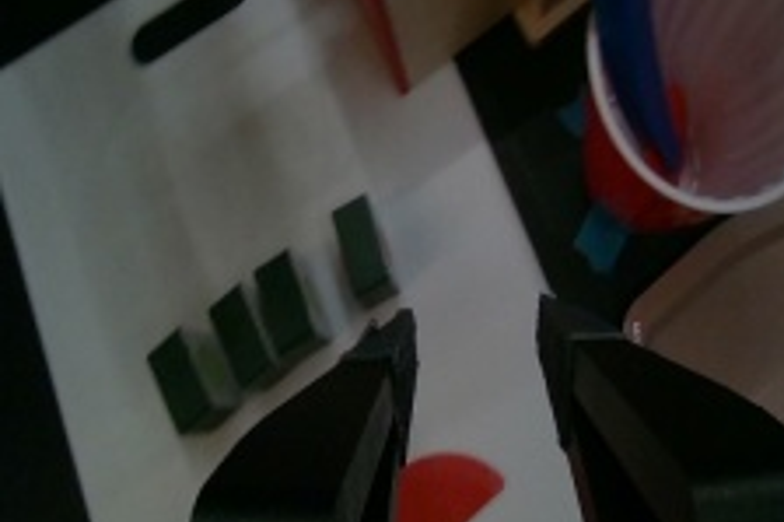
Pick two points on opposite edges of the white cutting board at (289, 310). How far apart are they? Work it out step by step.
Actual size ≈ 26.7 cm
Opposite edges: (55, 375), (527, 245)
Apparent size = √((527 - 55)² + (375 - 245)²) = 490 px
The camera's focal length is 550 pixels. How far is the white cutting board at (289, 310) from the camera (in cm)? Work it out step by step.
Depth = focal length · actual size / apparent size = 550 · 26.7 / 490 = 30.0 cm
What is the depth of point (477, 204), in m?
0.304
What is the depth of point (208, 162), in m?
0.307
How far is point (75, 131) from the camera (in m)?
0.312
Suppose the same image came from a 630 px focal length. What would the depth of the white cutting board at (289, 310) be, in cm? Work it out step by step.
Depth = focal length · actual size / apparent size = 630 · 26.7 / 490 = 34.3 cm
